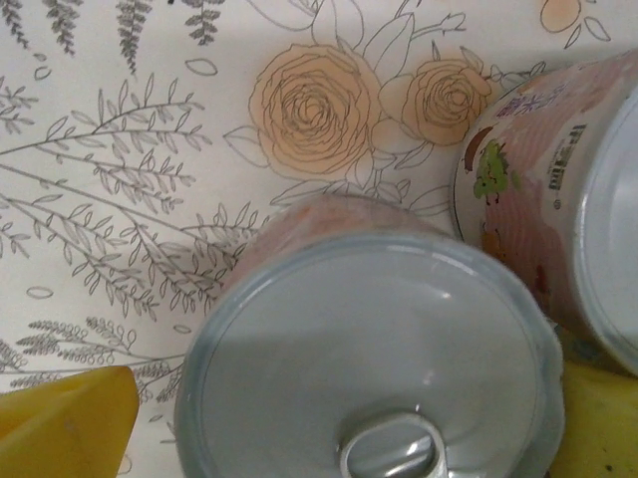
Suppose the image were accidentally flipped horizontally. Would the silvery pull-tab lid near <397, 445> then show up to the right or left of the pink-labelled can near <545, 178>?

right

If I exchange the positions of the silvery pull-tab lid near <397, 445> and the pink-labelled can near <545, 178>, which way does the pink-labelled can near <545, 178> travel in this photo, right or left?

left

